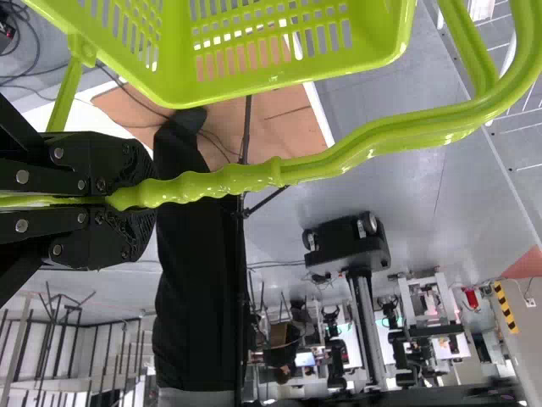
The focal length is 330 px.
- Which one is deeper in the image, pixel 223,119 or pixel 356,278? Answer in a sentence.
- My answer is pixel 356,278.
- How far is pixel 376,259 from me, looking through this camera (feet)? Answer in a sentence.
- Pixel 376,259 sits about 8.2 ft away.
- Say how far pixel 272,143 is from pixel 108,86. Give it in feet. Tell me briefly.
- Approximately 2.2 ft.
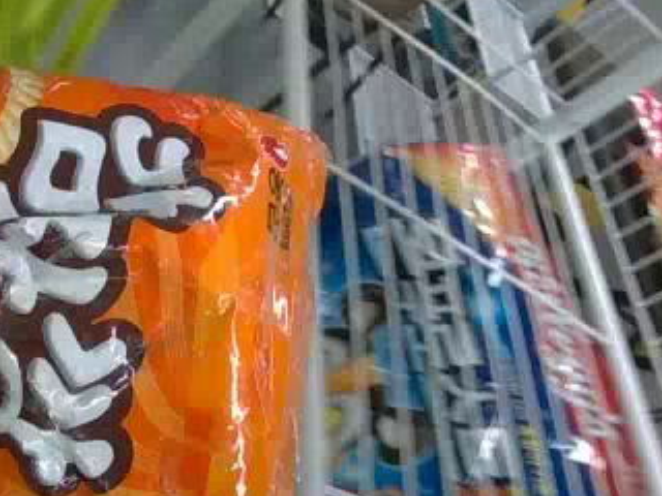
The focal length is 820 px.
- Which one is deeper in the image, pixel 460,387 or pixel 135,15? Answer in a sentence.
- My answer is pixel 135,15.
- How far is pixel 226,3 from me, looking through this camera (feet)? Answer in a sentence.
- Pixel 226,3 sits about 1.7 ft away.
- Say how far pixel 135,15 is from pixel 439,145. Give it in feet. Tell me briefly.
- Approximately 5.4 ft.
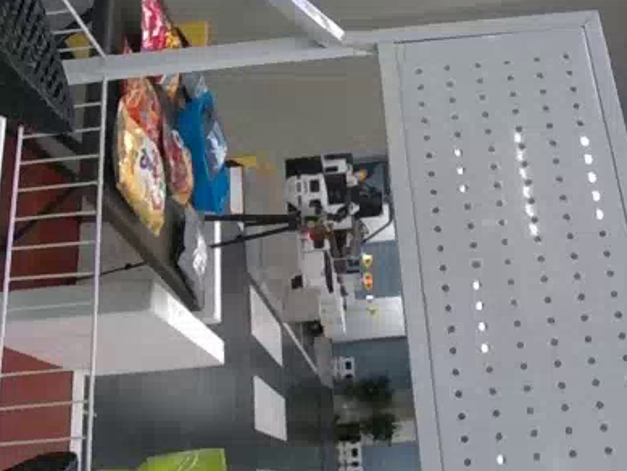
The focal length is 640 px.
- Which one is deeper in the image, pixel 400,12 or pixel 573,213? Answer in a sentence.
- My answer is pixel 400,12.
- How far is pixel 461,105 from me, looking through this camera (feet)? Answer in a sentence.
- Pixel 461,105 sits about 1.7 ft away.
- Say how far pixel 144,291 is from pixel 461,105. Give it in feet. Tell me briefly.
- Approximately 5.3 ft.
